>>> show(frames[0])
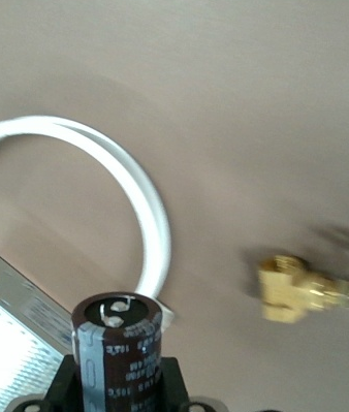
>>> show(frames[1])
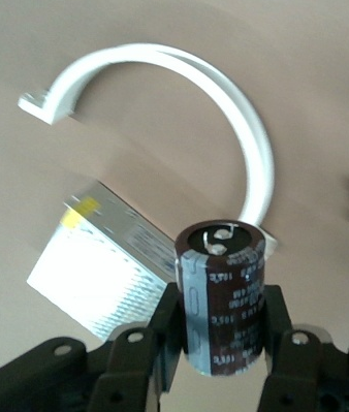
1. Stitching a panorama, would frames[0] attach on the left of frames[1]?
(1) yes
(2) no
2
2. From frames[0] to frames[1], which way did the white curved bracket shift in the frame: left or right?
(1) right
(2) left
1
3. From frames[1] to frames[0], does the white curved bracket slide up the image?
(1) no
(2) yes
1
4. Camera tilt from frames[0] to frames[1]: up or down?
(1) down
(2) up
1
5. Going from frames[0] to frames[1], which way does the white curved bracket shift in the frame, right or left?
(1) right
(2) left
1
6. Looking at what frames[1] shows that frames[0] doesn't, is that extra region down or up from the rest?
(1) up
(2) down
2
